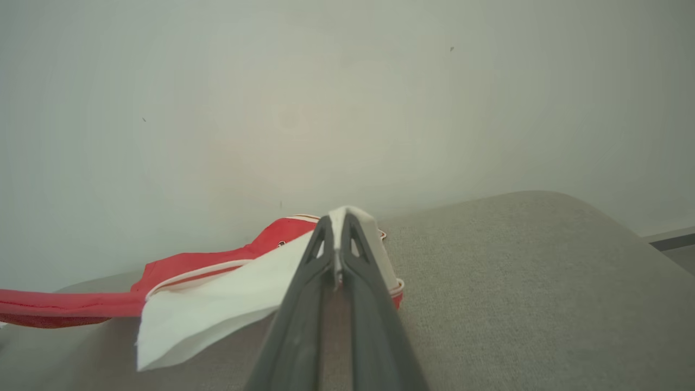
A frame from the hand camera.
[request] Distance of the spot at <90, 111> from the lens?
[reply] Estimated at 51.0 cm.
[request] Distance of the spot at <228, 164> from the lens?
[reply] Estimated at 54.0 cm.
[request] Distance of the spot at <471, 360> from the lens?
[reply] Estimated at 22.6 cm.
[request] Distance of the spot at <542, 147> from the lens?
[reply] Estimated at 47.6 cm.
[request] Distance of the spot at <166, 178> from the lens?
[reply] Estimated at 56.8 cm.
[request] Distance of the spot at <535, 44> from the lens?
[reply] Estimated at 40.2 cm.
